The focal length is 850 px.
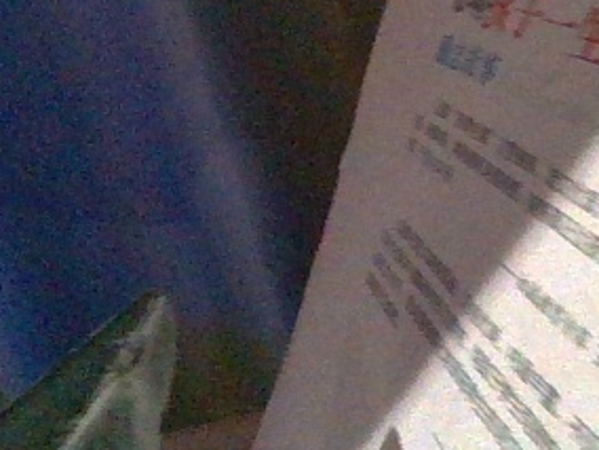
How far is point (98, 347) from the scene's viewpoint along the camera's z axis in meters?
0.09

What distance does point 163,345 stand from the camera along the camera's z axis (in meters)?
0.10

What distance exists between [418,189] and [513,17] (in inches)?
1.28

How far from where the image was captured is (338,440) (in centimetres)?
14.5

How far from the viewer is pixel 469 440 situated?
108 millimetres

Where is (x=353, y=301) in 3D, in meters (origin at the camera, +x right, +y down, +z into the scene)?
(0.010, 0.013, 0.151)

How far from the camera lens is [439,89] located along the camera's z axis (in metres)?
0.13

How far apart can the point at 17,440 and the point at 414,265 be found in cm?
6.9

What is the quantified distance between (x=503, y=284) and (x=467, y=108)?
29 millimetres

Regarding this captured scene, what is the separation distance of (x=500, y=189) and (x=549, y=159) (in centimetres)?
1.0

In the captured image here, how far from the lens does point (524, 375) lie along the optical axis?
0.10 m

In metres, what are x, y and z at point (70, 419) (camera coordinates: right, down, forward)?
(-0.020, 0.017, 0.079)

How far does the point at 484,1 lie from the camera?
121 millimetres

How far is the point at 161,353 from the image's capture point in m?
0.10

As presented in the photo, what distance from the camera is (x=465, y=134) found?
121mm

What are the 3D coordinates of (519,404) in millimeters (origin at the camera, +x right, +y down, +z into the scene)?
(26, 21, 99)

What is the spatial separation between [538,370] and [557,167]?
24 millimetres
